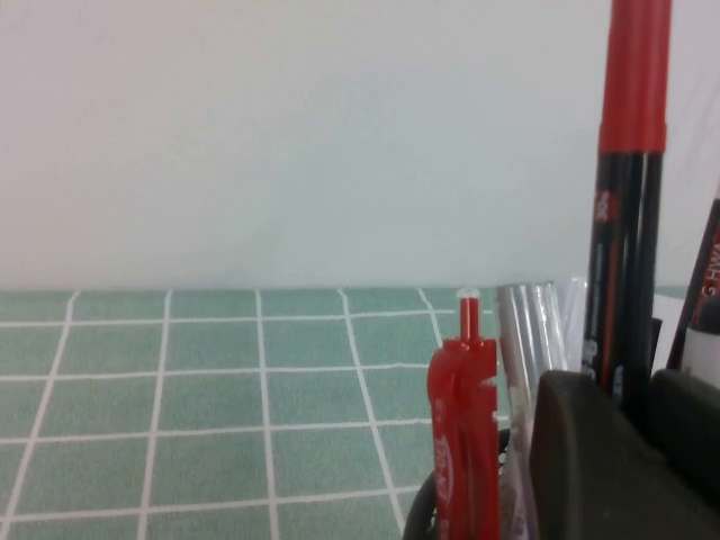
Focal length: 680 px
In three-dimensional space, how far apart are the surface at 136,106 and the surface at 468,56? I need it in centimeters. Approx. 17.4 centimetres
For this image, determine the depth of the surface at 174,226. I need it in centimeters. Approx. 38.5 centimetres
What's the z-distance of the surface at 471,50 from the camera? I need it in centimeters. Approx. 35.9 centimetres
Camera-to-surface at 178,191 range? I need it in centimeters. Approx. 37.5 centimetres
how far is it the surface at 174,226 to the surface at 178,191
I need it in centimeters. Approx. 2.1 centimetres
